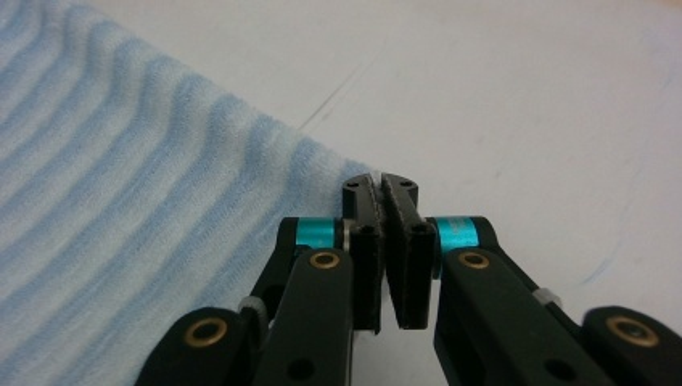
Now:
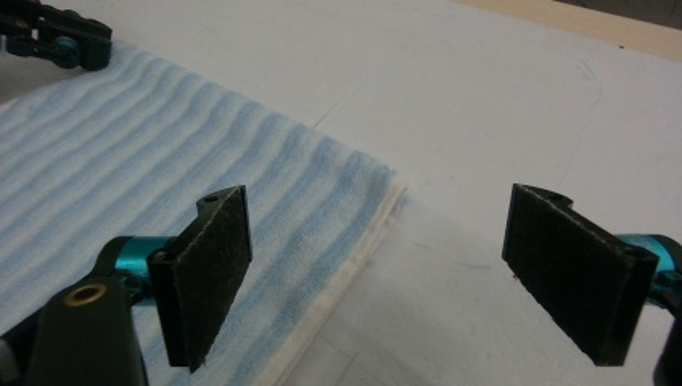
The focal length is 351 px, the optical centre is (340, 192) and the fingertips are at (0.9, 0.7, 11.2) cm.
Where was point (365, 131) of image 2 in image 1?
[386, 114]
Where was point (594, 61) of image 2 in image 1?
[662, 30]
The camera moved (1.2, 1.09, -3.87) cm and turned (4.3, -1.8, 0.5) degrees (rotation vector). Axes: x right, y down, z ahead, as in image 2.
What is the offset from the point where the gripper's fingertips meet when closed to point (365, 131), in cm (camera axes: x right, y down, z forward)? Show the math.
In image 1: (386, 114)
Lens distortion: small
Corrected for the turn = (386, 114) rotated by (-4.3, 1.8, -0.5) degrees = (396, 141)
Shift in x = 396 − 365 = 31 px
Pixels from centre = 396 − 340 = 56 px
Depth = (focal length × move right − pixels from centre × move ahead) / shift = (351 × 1.2 − 56 × (-3.87)) / 31 = (421.2 − (-216.72)) / 31 = 637.92 / 31 = 20.6 cm
Right of the camera = (x − centre x) × depth / focal length = (365 − 340) × 20.6 / 351 = 1.5 cm
Down from the camera = (y − centre y) × depth / focal length = (131 − 192) × 20.6 / 351 = -3.6 cm
From the fingertips = (right, down, depth) − fingertips = (1.5, -3.6, 20.6) − (0.9, 0.7, 11.2) = (0.6, -4.3, 9.4) cm
Is that point where the fingertips would close? no
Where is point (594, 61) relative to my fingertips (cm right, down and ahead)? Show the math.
In image 1: (662, 30)
Lens distortion: small
Corrected for the turn = (662, 30) rotated by (-4.3, 1.8, -0.5) degrees = (671, 54)
Shift in x = 671 − 594 = 77 px
Pixels from centre = 671 − 340 = 331 px
Depth = (focal length × move right − pixels from centre × move ahead) / shift = (351 × 1.2 − 331 × (-3.87)) / 77 = (421.2 − (-1280.97)) / 77 = 1702.17 / 77 = 22.1 cm
Right of the camera ≈ 16.2 cm
Down from the camera ≈ -8.3 cm
From the fingertips = (right, down, depth) − fingertips = (16.2, -8.3, 22.1) − (0.9, 0.7, 11.2) = (15.3, -9.0, 10.9) cm
Is that point where the fingertips would close? no
